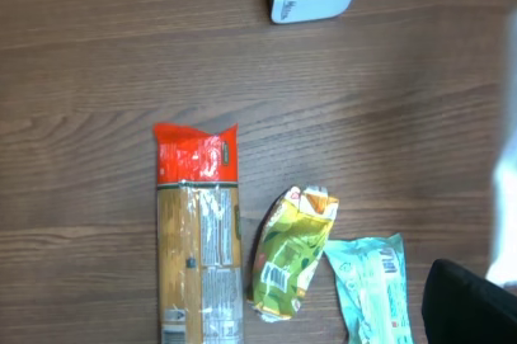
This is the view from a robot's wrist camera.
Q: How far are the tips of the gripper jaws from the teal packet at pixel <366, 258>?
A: 37.4 cm
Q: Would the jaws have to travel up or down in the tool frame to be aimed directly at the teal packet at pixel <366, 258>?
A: down
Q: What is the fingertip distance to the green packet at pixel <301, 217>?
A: 33.1 cm
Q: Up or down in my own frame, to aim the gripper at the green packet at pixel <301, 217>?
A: down
